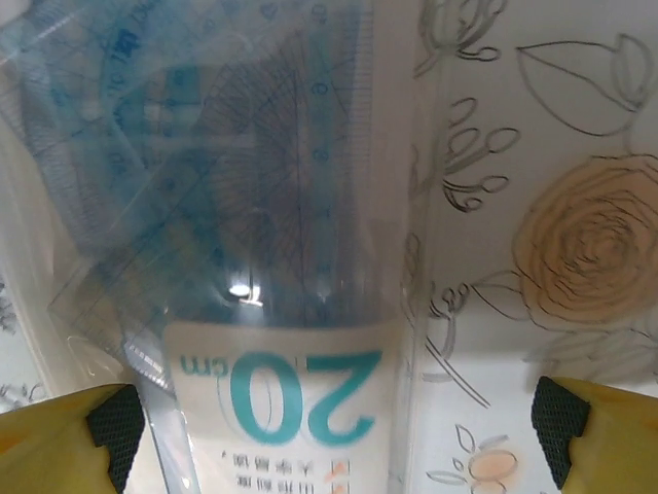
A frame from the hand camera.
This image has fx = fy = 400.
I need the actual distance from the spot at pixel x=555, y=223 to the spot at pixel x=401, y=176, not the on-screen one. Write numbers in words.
three centimetres
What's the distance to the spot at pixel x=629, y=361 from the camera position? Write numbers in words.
ten centimetres
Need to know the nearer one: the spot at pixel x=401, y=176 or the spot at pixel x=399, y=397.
the spot at pixel x=401, y=176
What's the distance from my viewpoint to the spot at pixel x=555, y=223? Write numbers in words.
eight centimetres
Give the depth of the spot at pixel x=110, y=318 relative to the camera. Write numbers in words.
nine centimetres
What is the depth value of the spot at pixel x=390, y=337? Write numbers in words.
eight centimetres
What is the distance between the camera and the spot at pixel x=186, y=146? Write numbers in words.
seven centimetres
